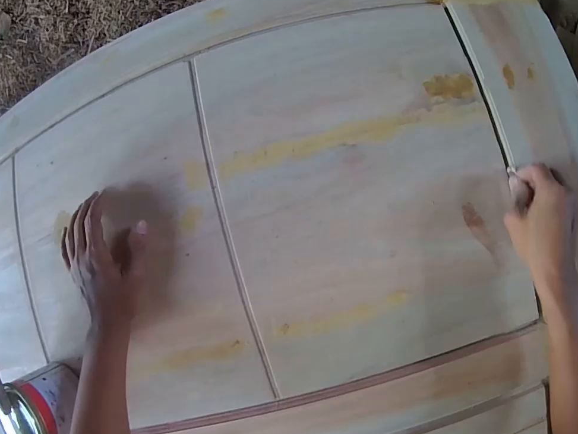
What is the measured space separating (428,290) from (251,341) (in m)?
0.211

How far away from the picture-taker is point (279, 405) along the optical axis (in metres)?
0.386

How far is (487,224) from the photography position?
1.264 ft

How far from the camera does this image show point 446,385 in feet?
1.193

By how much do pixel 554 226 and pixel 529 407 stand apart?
26.7 centimetres

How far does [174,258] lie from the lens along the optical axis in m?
0.416

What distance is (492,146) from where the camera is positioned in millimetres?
393

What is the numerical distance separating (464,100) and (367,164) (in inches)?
5.99

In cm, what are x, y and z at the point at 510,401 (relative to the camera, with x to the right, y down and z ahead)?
(28.4, 23.4, 36.5)

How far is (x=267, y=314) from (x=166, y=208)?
0.570ft

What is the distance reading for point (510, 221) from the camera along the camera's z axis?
1.130 ft

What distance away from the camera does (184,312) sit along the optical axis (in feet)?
1.346

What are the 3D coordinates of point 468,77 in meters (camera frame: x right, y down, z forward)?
(0.218, -0.190, 0.405)

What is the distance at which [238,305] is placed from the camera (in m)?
0.408

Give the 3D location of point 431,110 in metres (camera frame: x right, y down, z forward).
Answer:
(0.166, -0.134, 0.407)

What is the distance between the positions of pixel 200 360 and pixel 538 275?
393mm

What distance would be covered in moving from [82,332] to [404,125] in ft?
1.613

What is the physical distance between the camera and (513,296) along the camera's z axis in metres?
0.371
